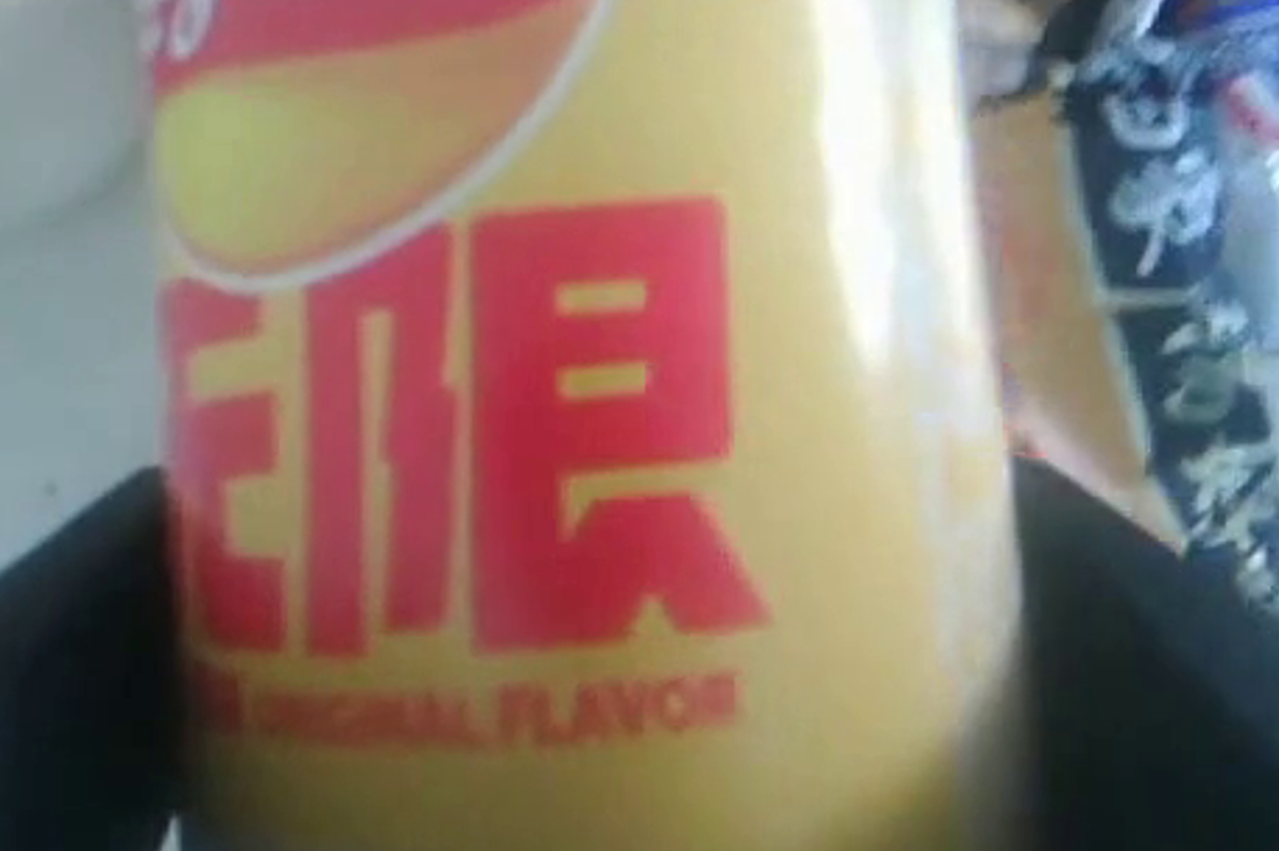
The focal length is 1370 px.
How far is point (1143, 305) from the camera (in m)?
0.27
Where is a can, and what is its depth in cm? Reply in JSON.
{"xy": [596, 545], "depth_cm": 7.6}
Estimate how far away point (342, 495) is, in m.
0.08
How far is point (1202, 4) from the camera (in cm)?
28.5
